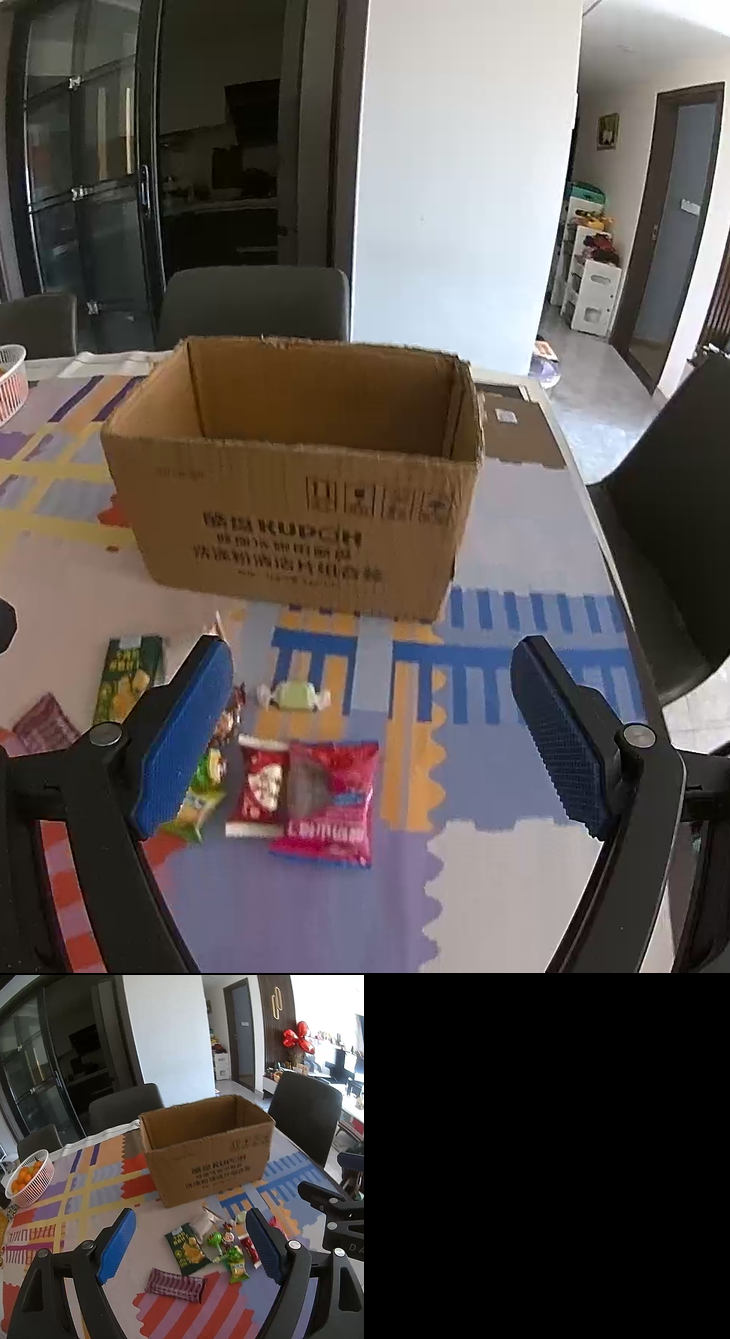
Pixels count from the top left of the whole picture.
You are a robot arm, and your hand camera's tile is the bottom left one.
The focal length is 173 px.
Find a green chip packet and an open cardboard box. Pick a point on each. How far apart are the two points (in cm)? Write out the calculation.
Green chip packet: pixel (188, 1249), depth ≈ 26.7 cm
Open cardboard box: pixel (206, 1154), depth ≈ 27.9 cm
Gap across the image ≈ 16.3 cm
Depth gap = 27.9 − 26.7 = 1.2 cm
Total distance = √(gap across the image² + depth gap²) = √(16.3² + 1.2²) = 16.3 cm
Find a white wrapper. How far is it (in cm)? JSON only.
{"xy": [202, 1222], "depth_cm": 29.3}
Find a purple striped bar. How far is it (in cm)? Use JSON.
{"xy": [175, 1281], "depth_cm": 23.4}
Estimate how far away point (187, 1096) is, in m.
1.453
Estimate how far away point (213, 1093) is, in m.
1.491
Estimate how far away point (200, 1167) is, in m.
0.296
